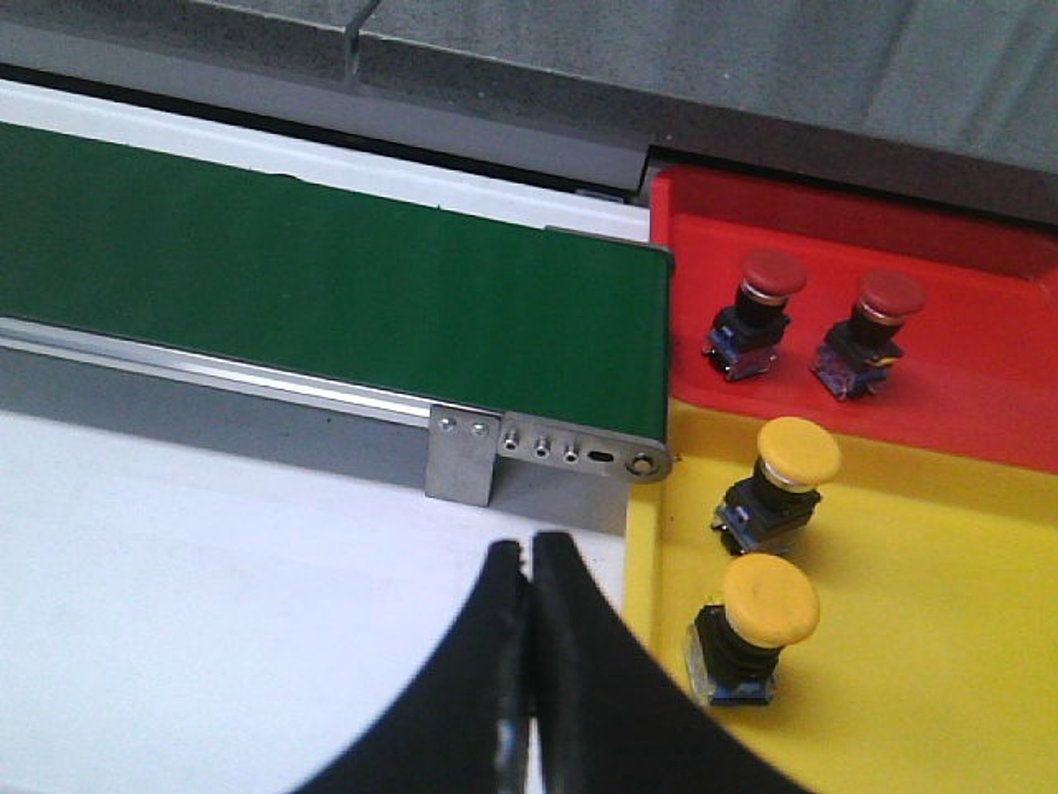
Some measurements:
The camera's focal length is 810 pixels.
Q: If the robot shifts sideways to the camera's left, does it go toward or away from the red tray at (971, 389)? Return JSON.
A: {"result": "away from"}
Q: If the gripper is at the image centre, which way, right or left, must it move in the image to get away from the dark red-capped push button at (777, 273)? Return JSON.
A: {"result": "left"}
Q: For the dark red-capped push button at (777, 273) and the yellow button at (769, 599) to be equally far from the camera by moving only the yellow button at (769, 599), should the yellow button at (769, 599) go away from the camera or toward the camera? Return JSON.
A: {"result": "away from the camera"}
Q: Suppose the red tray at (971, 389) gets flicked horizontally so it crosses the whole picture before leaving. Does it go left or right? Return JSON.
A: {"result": "left"}
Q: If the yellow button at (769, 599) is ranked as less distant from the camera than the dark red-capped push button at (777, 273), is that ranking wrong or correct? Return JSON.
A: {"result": "correct"}
